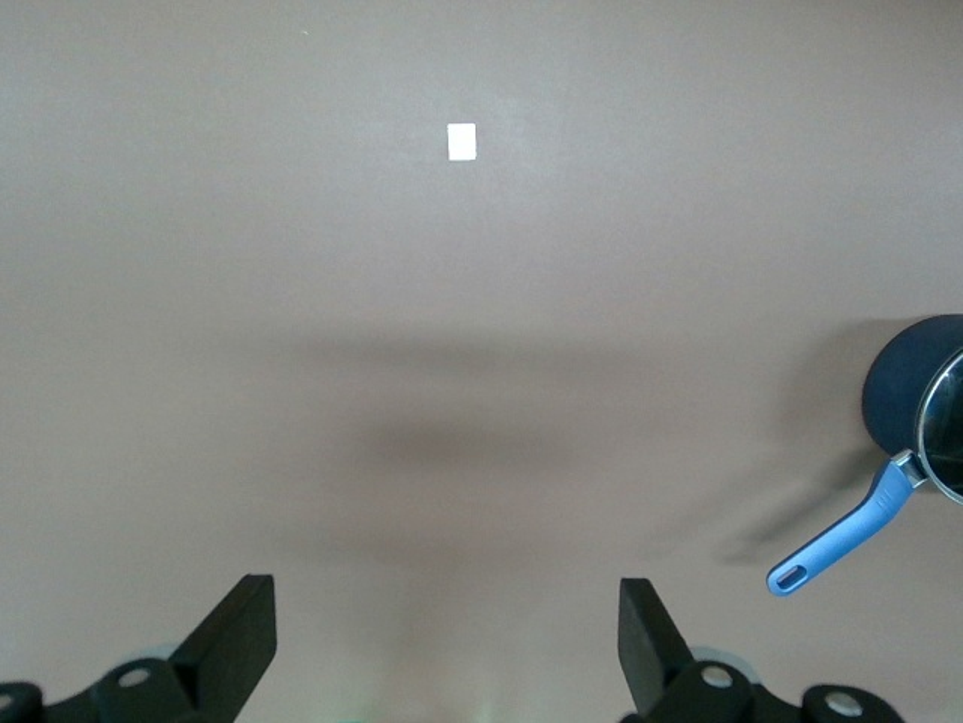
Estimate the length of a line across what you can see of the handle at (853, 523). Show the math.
Real span ≈ 17.2 cm
Opposite edges: (777, 594), (916, 466)
Span in pixels = √((916 - 777)² + (594 - 466)²) = 189 px
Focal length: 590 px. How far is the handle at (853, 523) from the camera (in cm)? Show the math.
Depth = focal length × real span / span in pixels = 590 × 17.2 / 189 = 53.7 cm
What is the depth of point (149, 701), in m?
0.097
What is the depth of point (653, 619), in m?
0.126
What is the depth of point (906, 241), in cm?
54.8
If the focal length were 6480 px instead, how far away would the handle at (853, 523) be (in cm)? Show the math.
Depth = focal length × real span / span in pixels = 6480 × 17.2 / 189 = 589.7 cm
